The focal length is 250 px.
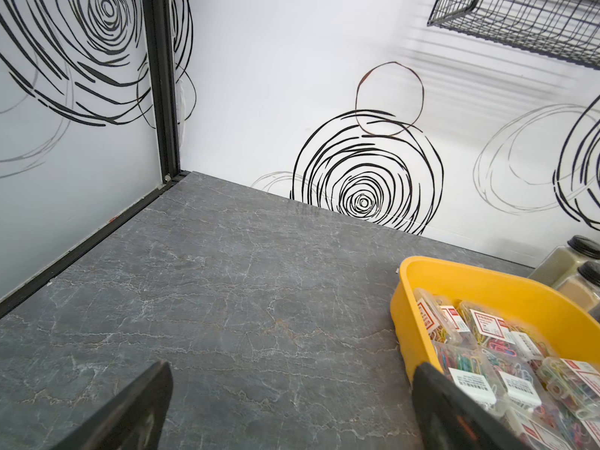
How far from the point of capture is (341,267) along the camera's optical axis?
40.3 centimetres

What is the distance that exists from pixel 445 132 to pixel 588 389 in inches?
15.14

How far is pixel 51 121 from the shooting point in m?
0.309

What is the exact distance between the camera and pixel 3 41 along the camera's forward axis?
25.0 cm

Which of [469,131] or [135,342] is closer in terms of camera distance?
[135,342]

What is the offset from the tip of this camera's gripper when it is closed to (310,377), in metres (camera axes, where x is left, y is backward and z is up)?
(-0.014, -0.164, -0.096)

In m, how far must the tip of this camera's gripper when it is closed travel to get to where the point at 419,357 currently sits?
0.200

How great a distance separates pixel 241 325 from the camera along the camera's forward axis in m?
0.286

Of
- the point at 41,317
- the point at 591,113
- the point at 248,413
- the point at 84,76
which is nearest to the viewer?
the point at 248,413

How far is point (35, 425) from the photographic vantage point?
18.3 cm

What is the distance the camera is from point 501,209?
52.7cm

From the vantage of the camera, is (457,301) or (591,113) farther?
(591,113)

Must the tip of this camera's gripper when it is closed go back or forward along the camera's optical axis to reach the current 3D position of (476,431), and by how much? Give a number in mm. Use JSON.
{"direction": "back", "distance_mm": 31}

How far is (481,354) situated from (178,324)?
0.324 m

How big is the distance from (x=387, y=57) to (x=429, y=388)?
486 mm

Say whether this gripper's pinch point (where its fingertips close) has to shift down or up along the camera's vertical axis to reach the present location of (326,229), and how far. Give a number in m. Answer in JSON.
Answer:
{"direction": "up", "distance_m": 0.043}

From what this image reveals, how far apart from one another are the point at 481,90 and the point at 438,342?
40.5 centimetres

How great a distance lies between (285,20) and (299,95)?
111 mm

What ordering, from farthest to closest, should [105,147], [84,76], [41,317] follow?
[105,147] > [84,76] > [41,317]

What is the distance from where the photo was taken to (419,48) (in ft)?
1.389

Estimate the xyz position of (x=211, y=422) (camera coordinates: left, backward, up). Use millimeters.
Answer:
(75, -210, -158)

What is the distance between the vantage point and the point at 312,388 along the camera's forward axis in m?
0.250

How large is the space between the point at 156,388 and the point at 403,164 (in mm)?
532

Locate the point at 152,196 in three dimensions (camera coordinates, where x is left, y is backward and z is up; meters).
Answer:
(0.304, -0.508, 0.055)

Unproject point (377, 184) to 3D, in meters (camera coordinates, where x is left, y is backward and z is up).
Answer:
(-0.165, -0.543, 0.080)

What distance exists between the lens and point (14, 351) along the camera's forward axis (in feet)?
0.708

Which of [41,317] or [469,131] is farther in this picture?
[469,131]
